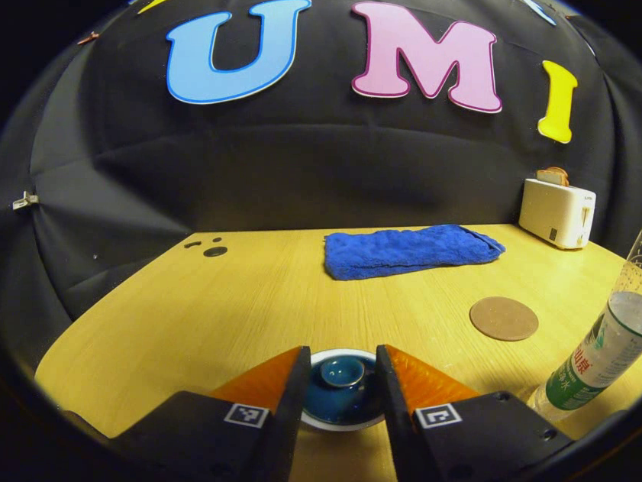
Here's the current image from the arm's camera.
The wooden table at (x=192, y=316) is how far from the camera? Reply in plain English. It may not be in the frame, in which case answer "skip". It's about 0.280 m away.
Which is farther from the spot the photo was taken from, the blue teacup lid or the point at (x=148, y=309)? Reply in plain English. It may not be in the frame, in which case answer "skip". The point at (x=148, y=309) sits farther back.
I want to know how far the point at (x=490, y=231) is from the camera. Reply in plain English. 0.503 m, roughly.
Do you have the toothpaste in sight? No.
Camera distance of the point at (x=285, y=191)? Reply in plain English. Roughly 0.523 m from the viewpoint.
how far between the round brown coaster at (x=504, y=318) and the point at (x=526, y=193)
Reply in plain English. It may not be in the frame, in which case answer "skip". It's about 0.488 m.
